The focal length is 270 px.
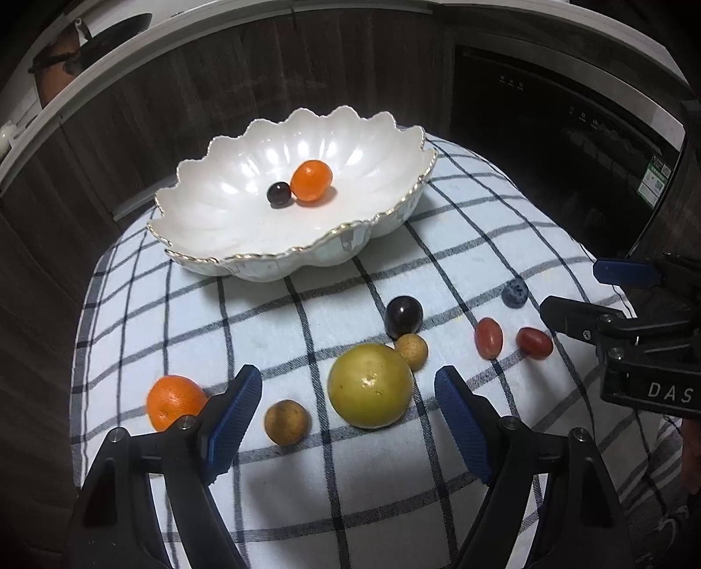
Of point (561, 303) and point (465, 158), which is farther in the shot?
point (465, 158)

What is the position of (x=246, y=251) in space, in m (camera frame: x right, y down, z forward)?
(-0.092, -0.043, 0.232)

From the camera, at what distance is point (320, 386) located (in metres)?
0.16

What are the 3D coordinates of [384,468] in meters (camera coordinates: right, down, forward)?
(0.021, 0.097, 0.130)

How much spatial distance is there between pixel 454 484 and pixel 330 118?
0.40 m

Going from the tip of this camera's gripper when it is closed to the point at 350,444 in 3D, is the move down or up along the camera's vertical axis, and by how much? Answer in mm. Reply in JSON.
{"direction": "down", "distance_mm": 51}

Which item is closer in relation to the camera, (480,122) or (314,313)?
(314,313)

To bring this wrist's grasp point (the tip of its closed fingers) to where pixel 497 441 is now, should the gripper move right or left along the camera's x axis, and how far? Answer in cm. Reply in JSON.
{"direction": "right", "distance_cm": 4.6}

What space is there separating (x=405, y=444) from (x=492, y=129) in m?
0.69

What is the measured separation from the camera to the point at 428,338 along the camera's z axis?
17.6 centimetres

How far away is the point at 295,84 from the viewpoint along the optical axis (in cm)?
45.8

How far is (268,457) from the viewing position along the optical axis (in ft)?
0.45

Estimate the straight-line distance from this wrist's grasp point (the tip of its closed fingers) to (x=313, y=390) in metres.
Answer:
0.05

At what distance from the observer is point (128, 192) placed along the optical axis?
473 mm

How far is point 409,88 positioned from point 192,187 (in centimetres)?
61.7

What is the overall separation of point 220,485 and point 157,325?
15.0 centimetres

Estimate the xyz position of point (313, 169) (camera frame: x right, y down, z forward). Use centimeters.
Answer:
(-3.3, -12.5, 23.9)

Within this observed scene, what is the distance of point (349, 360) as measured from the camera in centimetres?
13.2

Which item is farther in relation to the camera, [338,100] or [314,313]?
[338,100]

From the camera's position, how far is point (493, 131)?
1.609 ft

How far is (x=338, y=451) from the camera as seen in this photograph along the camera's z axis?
0.456 ft

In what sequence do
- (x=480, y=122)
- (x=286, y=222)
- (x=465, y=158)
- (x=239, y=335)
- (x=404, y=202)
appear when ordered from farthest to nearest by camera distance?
(x=480, y=122), (x=465, y=158), (x=286, y=222), (x=239, y=335), (x=404, y=202)

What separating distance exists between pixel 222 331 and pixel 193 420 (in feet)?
0.43

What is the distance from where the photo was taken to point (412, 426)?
14.3 cm

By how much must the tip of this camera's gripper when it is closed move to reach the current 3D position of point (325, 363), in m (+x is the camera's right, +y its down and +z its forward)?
(-0.014, 0.009, 0.043)

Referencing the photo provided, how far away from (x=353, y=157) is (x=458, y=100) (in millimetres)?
516

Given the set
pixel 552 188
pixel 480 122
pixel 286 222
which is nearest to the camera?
pixel 286 222
